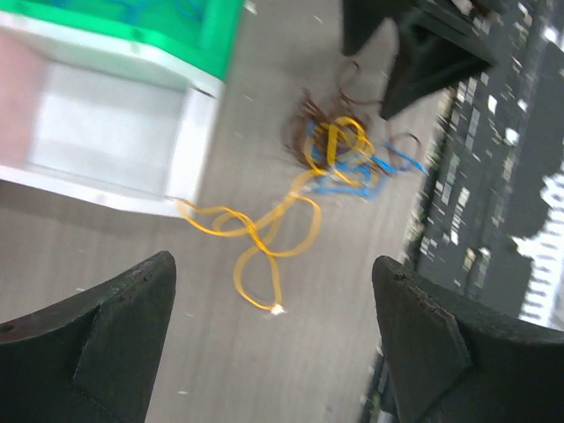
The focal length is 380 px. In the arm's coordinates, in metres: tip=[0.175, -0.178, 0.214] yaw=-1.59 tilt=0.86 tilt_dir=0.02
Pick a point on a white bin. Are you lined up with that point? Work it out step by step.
White bin: at (82, 116)
Spot straight below the gripper: (286, 231)
Error right in the image ≈ -0.191 m
Error up in the image ≈ 0.106 m
Image right, in the arm's axes = (cos(yaw), sin(yaw)) = (cos(-1.59), sin(-1.59)) = (-0.019, -1.000)
Image up, in the arm's axes = (-sin(yaw), cos(yaw)) = (1.000, -0.019)
Move = error right × image right + error up × image up = -0.191 × (-0.019, -1.000) + 0.106 × (1.000, -0.019) = (0.110, 0.189) m
Target = tip + move = (0.175, -0.178) + (0.110, 0.189) = (0.285, 0.011) m
Distance to move = √(0.110² + 0.189²) = 0.219 m
Lined up (within 0.02 m)? 0.219 ≥ 0.02, so no
